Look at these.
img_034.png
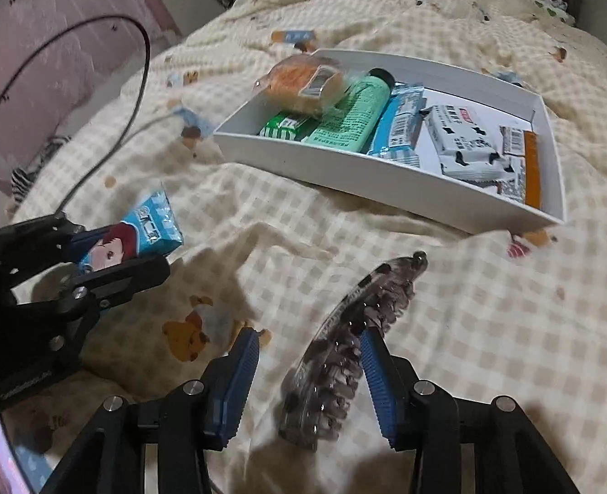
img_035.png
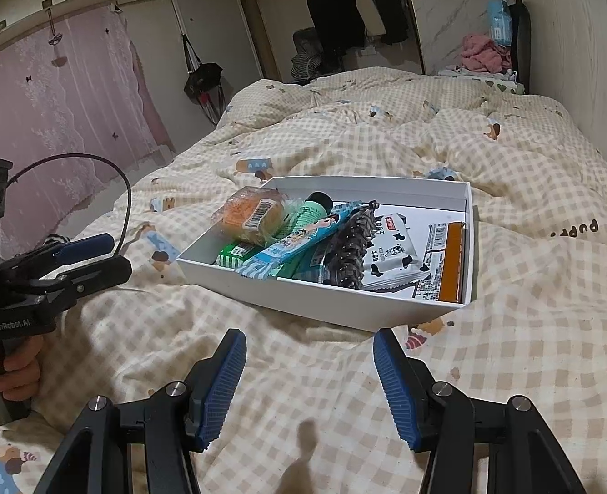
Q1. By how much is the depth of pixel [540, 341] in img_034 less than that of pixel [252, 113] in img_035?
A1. 783 millimeters

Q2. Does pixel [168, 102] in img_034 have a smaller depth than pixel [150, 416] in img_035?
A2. no

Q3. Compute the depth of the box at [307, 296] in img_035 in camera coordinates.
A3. approximately 195 millimeters

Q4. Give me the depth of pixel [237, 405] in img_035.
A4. approximately 169 millimeters

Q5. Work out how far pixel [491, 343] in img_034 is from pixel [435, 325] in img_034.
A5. approximately 34 millimeters

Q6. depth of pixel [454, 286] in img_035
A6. approximately 183 millimeters

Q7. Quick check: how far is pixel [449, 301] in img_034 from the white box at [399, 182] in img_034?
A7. approximately 74 millimeters

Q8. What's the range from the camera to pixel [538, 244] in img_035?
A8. approximately 142 millimeters

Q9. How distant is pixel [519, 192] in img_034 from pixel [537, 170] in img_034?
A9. approximately 36 millimeters

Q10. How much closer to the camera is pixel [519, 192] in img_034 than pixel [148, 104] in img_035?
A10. 1306 millimeters

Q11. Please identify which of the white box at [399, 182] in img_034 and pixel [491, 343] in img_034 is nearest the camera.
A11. pixel [491, 343] in img_034

